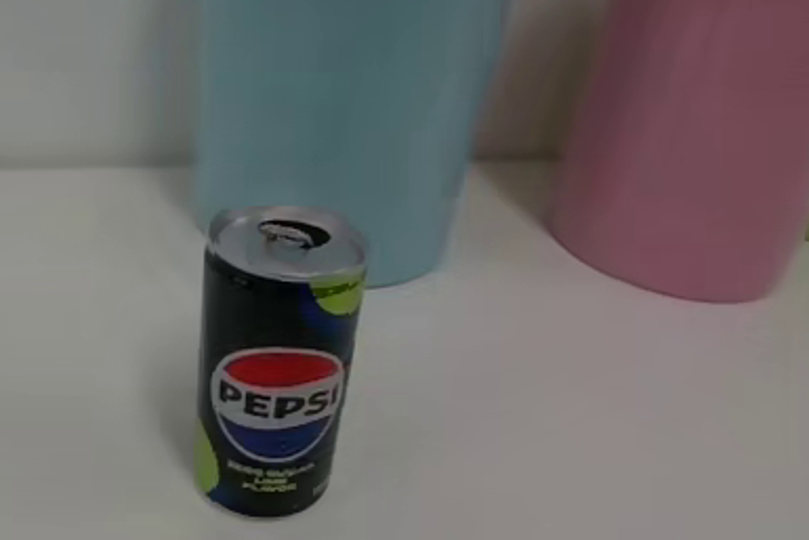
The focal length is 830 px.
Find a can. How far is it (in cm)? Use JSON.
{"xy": [284, 360], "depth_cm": 25.8}
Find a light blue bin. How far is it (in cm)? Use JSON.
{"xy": [362, 17], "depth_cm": 36.5}
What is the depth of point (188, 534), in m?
0.29
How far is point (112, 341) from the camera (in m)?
0.39
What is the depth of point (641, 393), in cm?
39.7
